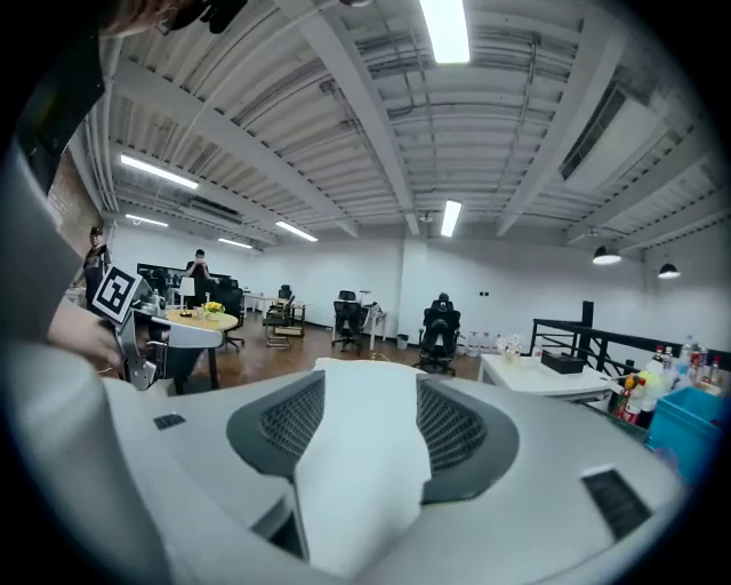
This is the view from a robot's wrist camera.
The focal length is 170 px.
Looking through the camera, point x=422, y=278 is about 3829 mm away.
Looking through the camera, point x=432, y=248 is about 3899 mm away.
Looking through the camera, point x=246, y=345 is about 2822 mm away.
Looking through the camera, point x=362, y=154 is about 1991 mm away.
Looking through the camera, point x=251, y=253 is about 5930 mm away.
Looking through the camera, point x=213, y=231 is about 4699 mm away.
